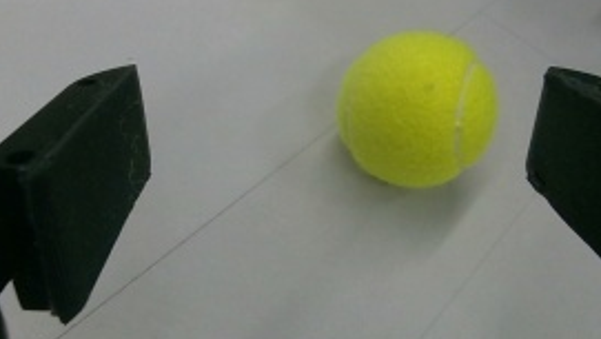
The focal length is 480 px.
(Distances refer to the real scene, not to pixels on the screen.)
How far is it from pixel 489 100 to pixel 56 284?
16.5 centimetres

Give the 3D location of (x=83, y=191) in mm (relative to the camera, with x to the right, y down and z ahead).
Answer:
(-35, 3, 78)

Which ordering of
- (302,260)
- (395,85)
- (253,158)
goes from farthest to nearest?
(253,158), (302,260), (395,85)

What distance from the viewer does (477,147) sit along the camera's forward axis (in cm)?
18.8

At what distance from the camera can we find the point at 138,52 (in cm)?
24.8

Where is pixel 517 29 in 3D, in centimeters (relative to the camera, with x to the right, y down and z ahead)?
(13.7, -8.8, 29.5)

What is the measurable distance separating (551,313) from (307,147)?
0.126m

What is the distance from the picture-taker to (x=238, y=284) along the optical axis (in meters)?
0.192

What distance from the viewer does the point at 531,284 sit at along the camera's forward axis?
207 mm

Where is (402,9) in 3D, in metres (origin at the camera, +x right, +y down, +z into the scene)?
(0.063, -0.099, 0.291)

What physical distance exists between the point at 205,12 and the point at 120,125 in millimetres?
198

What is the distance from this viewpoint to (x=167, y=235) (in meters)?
0.199

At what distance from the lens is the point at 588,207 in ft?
0.282

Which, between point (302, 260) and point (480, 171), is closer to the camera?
point (302, 260)

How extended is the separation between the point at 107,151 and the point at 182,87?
16.0 cm

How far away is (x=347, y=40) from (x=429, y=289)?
0.471 feet

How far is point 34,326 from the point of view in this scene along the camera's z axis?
17.5 centimetres

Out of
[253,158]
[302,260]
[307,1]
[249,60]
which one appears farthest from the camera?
[307,1]

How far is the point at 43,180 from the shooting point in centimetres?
6.8

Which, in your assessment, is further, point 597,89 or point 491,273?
point 491,273

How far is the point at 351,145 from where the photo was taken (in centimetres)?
20.1

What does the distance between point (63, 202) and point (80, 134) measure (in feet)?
0.037
